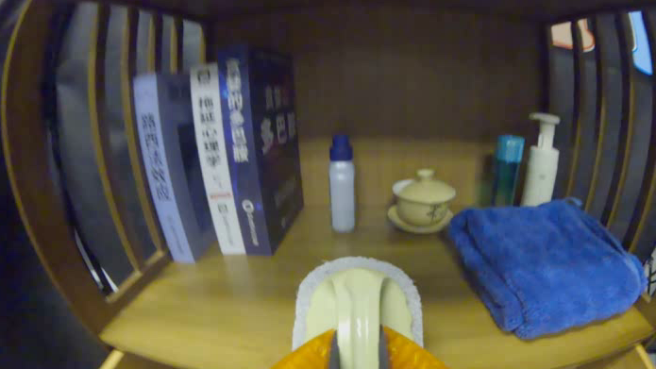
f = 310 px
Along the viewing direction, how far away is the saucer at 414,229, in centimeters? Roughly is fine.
36 cm from the camera.

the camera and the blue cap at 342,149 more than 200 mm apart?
yes

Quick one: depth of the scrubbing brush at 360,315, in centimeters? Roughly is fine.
I'd estimate 13 cm.

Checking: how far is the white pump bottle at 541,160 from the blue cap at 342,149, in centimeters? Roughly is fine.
Roughly 26 cm.

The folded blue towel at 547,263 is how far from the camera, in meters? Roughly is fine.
I'd estimate 0.20 m.

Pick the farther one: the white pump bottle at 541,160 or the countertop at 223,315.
It's the white pump bottle.

